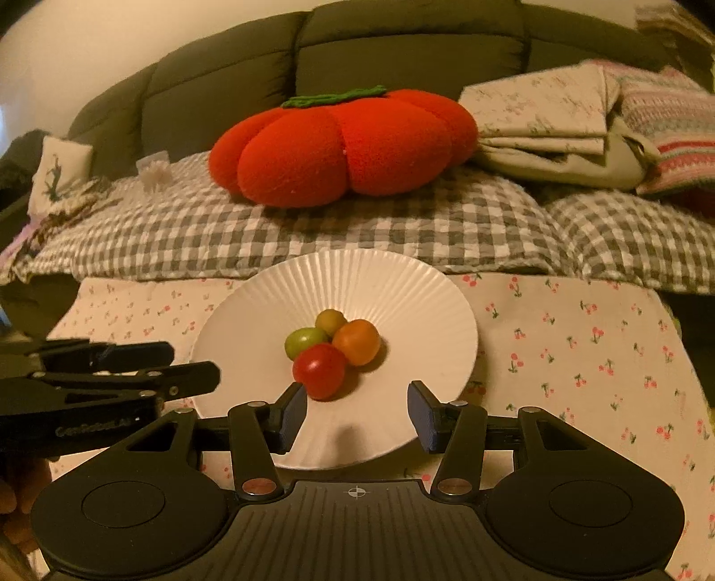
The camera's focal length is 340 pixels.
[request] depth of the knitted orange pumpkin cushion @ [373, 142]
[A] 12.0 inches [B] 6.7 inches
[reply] [A] 12.0 inches
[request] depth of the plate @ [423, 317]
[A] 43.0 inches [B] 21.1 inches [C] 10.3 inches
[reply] [C] 10.3 inches
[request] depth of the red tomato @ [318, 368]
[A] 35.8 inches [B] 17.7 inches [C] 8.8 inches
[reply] [C] 8.8 inches
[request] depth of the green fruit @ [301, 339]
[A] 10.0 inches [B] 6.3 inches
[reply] [A] 10.0 inches
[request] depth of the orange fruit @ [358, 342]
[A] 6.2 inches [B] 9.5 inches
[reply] [B] 9.5 inches
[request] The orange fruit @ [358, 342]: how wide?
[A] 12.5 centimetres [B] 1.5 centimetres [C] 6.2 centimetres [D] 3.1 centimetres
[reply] [D] 3.1 centimetres
